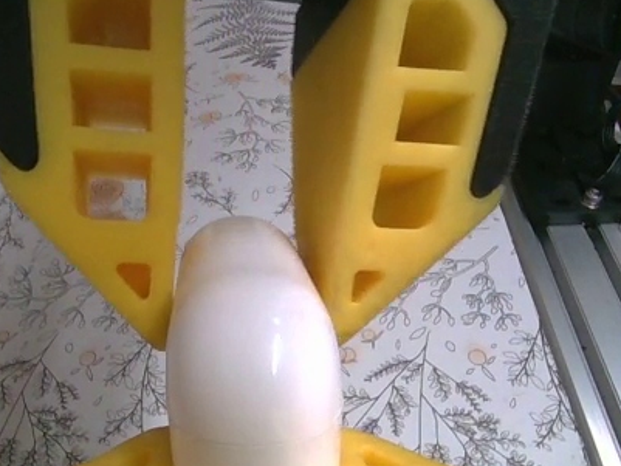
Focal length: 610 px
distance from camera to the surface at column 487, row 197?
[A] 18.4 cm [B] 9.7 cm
[B]
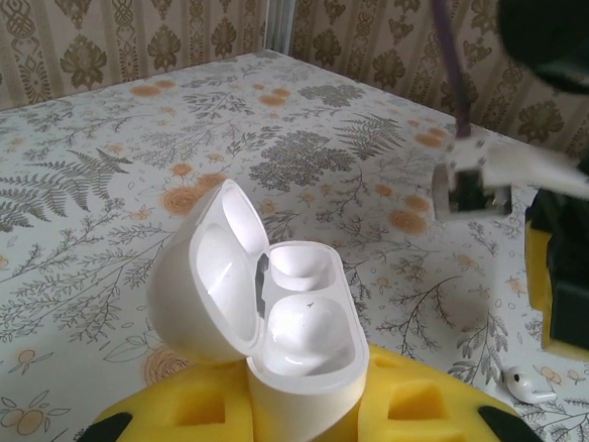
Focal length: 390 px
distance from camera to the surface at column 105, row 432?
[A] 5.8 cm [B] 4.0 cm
[A]
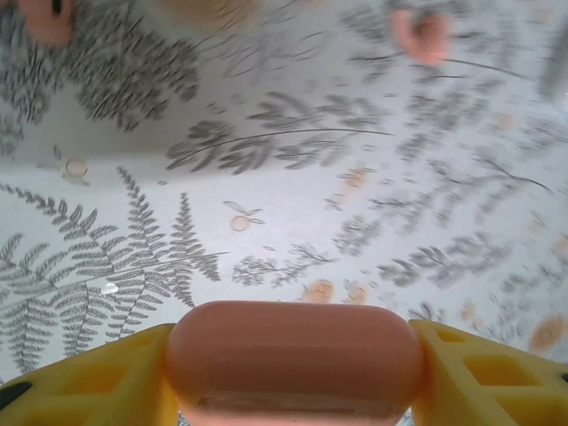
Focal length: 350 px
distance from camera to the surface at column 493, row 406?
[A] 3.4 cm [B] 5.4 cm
[B]
